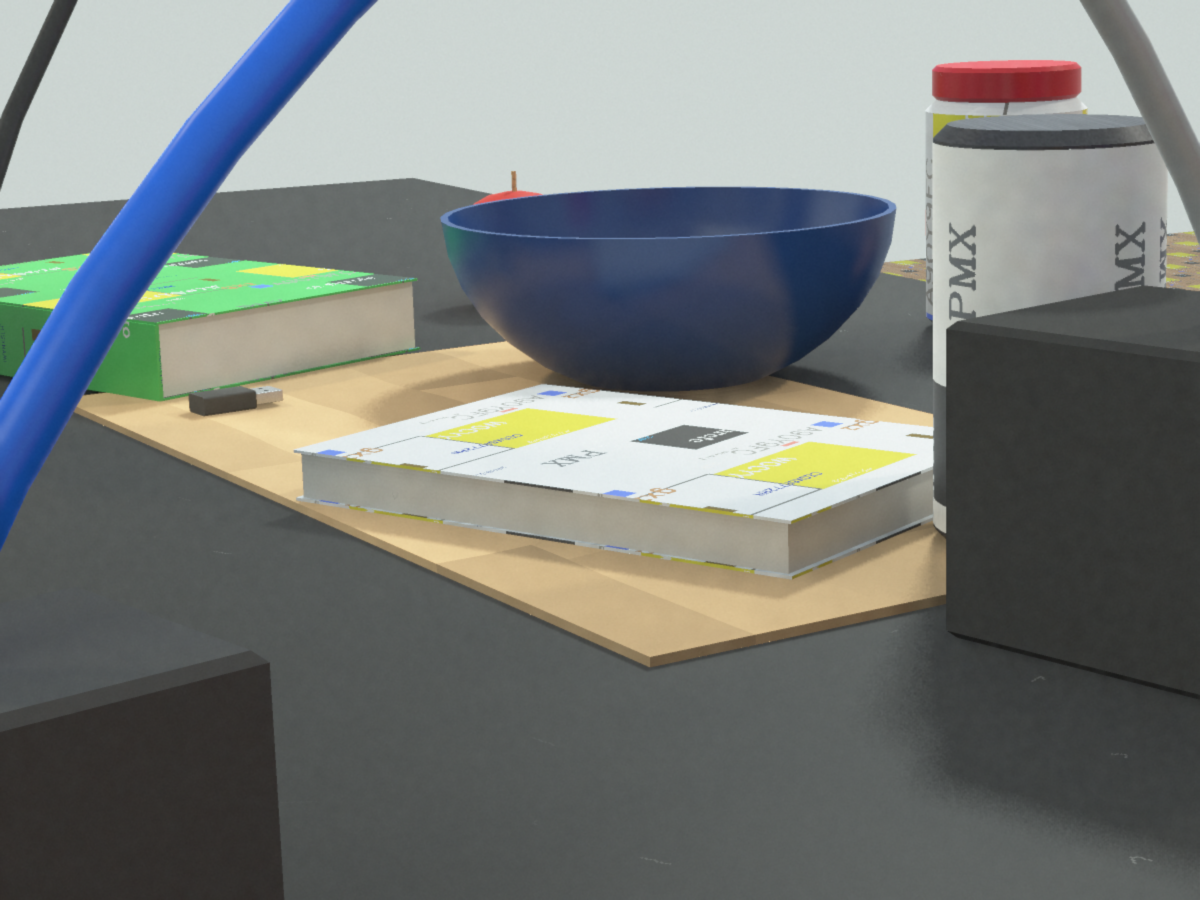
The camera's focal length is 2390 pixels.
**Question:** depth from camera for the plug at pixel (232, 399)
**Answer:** approx. 36.8 inches

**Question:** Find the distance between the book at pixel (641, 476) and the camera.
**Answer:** approx. 28.6 inches

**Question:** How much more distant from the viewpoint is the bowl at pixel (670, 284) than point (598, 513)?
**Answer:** approx. 7.2 inches

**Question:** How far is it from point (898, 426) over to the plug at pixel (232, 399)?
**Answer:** approx. 11.2 inches

